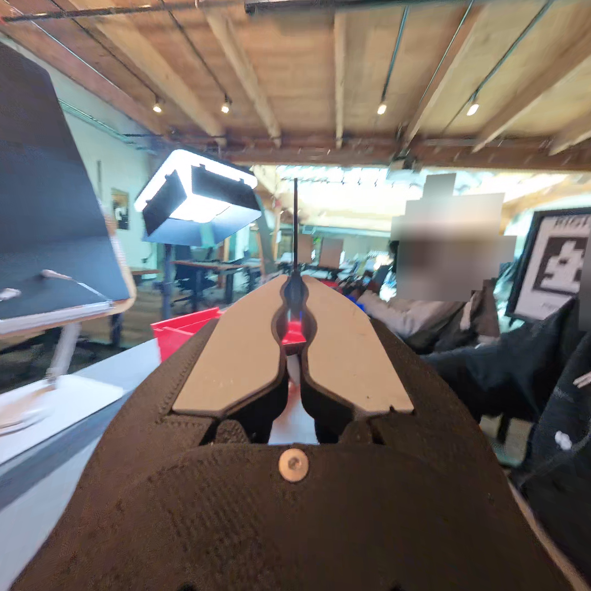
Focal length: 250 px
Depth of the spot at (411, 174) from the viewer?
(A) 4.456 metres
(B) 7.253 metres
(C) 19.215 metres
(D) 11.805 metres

(A) 4.456 metres

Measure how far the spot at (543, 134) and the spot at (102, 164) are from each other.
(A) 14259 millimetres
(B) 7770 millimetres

(B) 7770 millimetres

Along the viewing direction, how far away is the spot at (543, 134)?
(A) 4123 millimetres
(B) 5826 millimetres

(A) 4123 millimetres

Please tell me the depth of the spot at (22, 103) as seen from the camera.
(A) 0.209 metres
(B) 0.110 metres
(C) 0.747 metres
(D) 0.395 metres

(D) 0.395 metres

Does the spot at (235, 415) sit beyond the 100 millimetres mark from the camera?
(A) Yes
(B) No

(B) No

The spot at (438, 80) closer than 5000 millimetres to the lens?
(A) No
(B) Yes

(B) Yes

